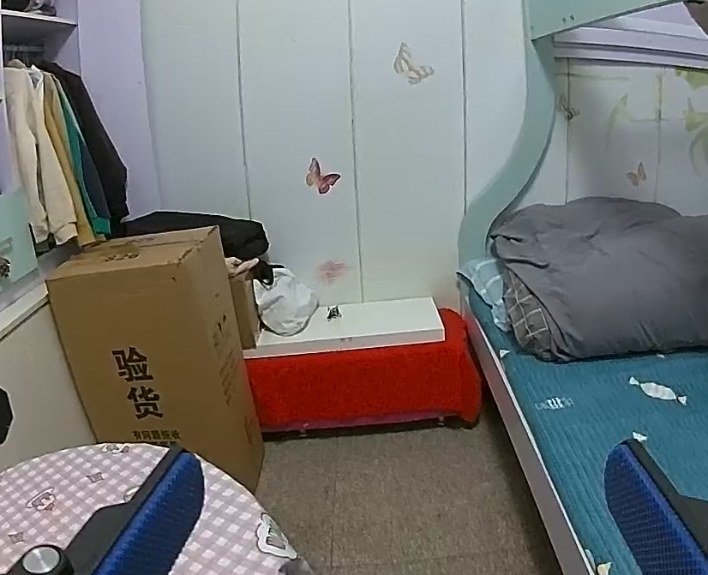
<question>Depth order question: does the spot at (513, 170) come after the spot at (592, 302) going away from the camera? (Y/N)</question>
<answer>Y</answer>
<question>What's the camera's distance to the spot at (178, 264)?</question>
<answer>Approximately 125 centimetres</answer>
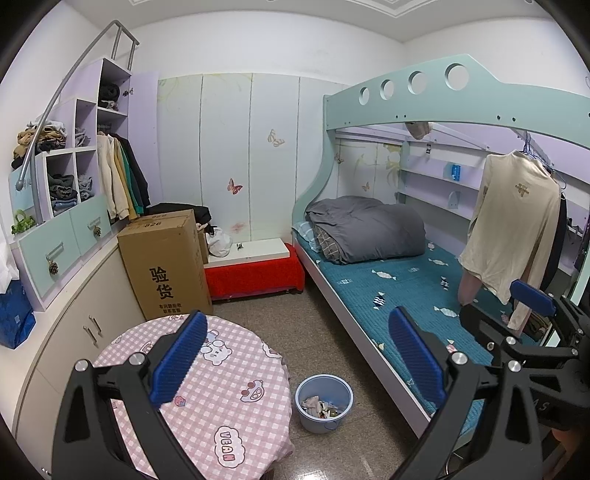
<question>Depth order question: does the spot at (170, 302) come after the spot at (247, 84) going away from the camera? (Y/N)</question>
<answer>N</answer>
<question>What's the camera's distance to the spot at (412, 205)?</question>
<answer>Approximately 213 centimetres</answer>
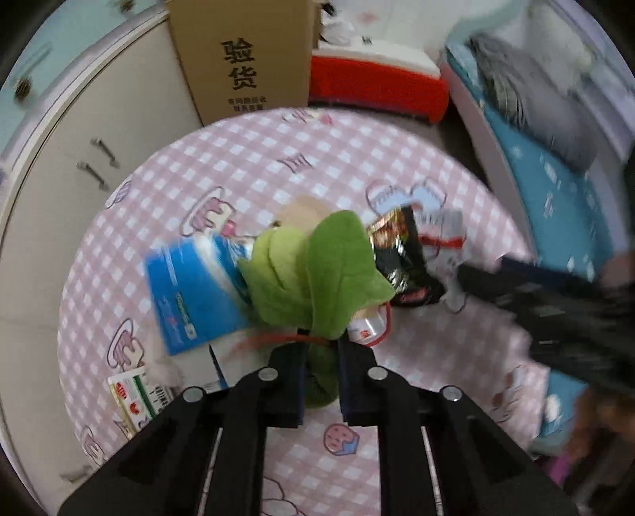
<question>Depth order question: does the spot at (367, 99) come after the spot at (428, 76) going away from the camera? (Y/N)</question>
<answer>Y</answer>
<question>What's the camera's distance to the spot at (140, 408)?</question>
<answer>Approximately 11 centimetres</answer>
